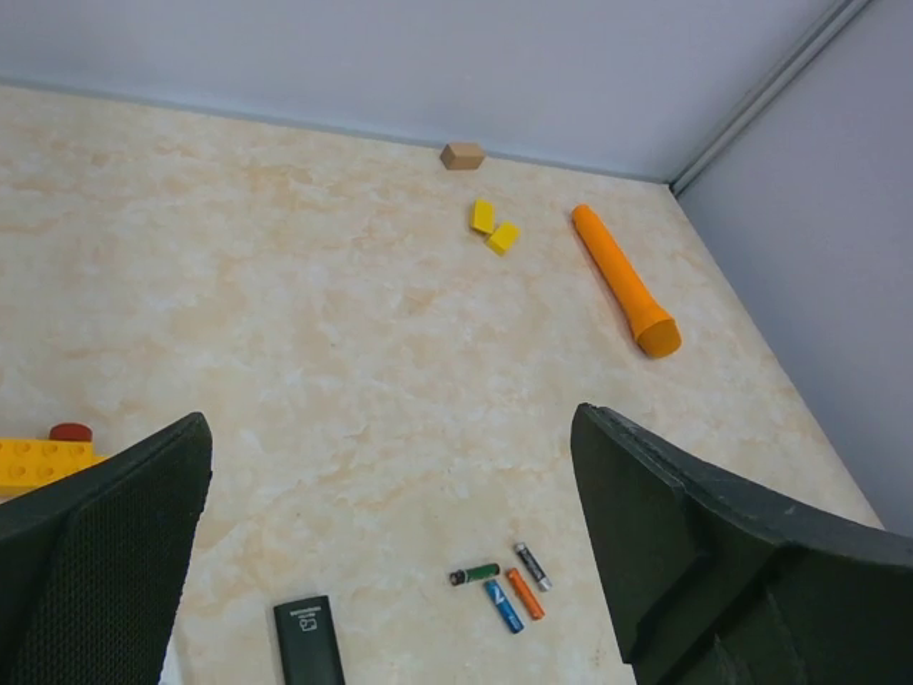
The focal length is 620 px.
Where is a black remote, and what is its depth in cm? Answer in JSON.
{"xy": [307, 641], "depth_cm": 41.1}
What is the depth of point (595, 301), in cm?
76.0
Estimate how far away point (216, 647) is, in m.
0.401
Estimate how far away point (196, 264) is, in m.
0.564
